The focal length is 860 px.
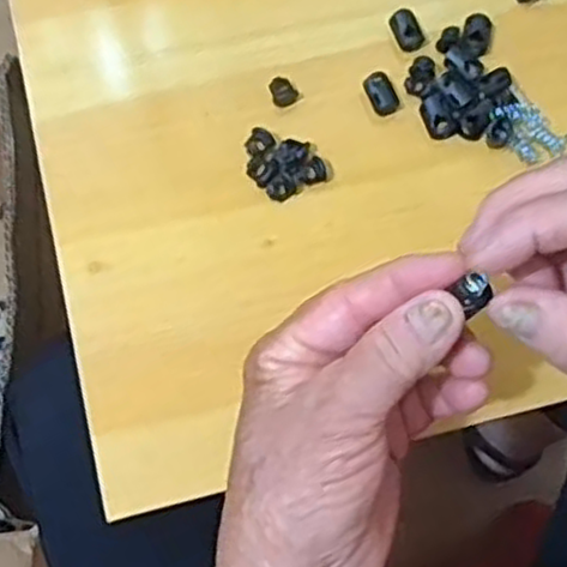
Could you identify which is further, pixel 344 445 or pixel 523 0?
pixel 523 0

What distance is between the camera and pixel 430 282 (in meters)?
0.284

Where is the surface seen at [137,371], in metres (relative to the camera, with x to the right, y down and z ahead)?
(-0.066, 0.039, 0.390)

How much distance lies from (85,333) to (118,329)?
0.047 feet

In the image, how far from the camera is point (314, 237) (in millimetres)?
404

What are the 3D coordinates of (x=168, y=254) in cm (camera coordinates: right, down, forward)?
(-5.4, -1.4, 40.8)

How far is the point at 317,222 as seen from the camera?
15.96 inches

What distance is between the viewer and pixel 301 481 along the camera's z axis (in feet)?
0.913

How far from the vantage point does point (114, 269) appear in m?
0.406

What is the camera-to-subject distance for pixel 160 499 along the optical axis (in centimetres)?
37.3

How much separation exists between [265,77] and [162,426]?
0.589 feet

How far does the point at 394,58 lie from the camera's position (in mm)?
437

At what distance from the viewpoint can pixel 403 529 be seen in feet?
2.702

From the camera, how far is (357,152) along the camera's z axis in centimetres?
41.9

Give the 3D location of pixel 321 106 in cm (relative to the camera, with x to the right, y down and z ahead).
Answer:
(1.9, -8.9, 42.8)

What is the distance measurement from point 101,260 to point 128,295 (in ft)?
0.071

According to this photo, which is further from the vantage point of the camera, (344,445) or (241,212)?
(241,212)

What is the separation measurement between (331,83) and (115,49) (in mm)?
110

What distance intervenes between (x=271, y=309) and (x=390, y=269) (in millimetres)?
114

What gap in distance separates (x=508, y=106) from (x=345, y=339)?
18.7 centimetres
